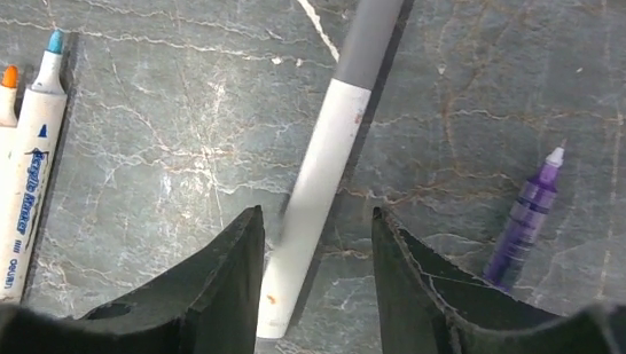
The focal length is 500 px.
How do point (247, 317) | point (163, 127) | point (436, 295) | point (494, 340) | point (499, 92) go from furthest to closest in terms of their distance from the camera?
point (163, 127)
point (499, 92)
point (247, 317)
point (436, 295)
point (494, 340)

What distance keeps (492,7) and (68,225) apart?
0.16 metres

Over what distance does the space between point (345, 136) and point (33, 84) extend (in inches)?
4.13

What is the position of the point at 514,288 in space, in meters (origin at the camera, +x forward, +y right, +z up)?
(0.152, 0.062, -0.034)

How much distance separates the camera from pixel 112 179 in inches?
6.89

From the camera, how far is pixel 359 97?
14.3 centimetres

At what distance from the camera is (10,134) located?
0.566 feet

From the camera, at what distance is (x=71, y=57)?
169 mm

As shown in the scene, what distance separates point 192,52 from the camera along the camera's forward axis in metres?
0.16

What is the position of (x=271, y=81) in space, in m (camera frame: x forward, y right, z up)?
(0.156, -0.013, 0.030)

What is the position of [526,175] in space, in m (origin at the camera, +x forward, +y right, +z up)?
(0.145, 0.064, 0.000)

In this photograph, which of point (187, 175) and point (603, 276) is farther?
point (187, 175)

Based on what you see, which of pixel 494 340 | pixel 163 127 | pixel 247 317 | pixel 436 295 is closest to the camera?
pixel 494 340

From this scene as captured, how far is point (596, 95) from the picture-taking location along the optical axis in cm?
13.7

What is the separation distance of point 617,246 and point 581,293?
1.8 centimetres

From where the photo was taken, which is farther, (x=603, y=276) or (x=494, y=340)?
(x=603, y=276)

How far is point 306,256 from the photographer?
0.16 metres

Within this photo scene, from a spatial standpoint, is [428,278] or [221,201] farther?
[221,201]

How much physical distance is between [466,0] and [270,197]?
0.09m

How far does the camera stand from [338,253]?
163mm

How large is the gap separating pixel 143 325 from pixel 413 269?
5.2 centimetres

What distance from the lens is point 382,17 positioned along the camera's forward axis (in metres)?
0.14

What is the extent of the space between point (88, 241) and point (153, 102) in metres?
0.06
